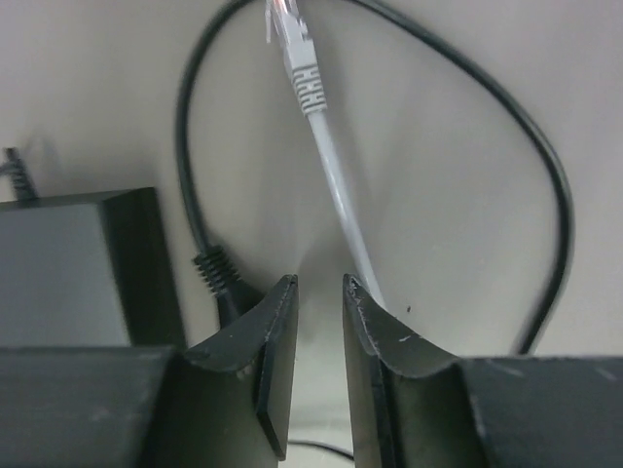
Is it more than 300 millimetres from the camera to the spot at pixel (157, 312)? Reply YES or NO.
NO

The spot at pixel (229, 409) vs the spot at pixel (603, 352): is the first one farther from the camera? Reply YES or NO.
NO

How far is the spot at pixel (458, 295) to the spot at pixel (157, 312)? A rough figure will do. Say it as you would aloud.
one hundred eighteen millimetres

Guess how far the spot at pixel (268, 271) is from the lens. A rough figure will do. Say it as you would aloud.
one hundred fifty-five millimetres

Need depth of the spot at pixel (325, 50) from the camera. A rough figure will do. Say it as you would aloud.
one hundred thirty-three millimetres

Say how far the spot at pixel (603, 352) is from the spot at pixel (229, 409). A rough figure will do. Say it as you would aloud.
one hundred sixty-three millimetres

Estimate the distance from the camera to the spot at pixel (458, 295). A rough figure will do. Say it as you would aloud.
one hundred fifty millimetres

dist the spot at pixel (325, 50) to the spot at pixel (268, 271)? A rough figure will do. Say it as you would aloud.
eighty-six millimetres

